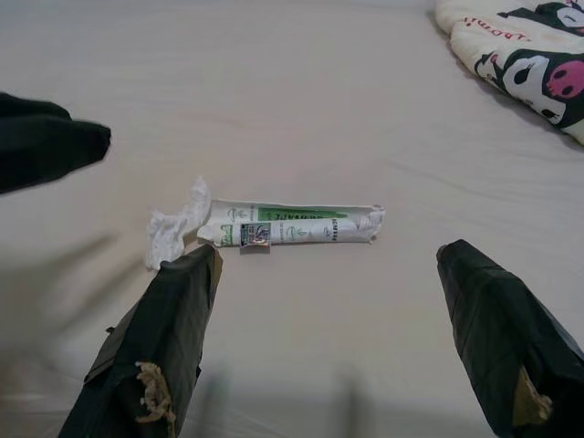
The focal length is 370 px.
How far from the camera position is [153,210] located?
29.3 cm

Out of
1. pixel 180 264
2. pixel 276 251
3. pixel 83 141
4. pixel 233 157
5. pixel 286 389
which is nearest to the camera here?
pixel 180 264

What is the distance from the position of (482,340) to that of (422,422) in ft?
0.55

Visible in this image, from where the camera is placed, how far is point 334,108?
0.47 metres

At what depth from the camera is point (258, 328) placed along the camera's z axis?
0.24 meters

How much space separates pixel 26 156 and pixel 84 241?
0.515 ft

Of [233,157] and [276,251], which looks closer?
[276,251]

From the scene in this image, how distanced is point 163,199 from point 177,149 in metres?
0.08

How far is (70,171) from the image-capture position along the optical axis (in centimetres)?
16.8

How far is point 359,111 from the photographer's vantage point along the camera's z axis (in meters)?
0.47

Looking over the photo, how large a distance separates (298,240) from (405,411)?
0.448 feet

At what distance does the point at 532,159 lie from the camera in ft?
1.33

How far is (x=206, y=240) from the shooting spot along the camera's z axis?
29.1 centimetres

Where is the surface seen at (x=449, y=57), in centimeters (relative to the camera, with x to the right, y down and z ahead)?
(27.0, -26.9, 62.9)

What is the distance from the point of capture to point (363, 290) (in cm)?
26.7

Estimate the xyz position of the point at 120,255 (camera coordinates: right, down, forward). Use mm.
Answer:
(-126, 29, 277)

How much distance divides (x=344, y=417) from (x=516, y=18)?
744 mm

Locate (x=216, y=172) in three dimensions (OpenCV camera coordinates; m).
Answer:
(-0.071, -0.041, 0.356)

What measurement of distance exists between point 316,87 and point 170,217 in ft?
1.03

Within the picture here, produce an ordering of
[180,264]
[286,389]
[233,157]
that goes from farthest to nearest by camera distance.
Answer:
1. [233,157]
2. [286,389]
3. [180,264]

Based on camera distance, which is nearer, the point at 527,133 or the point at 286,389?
the point at 286,389

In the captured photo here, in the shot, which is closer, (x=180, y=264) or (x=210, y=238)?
(x=180, y=264)

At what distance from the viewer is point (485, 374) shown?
78 mm
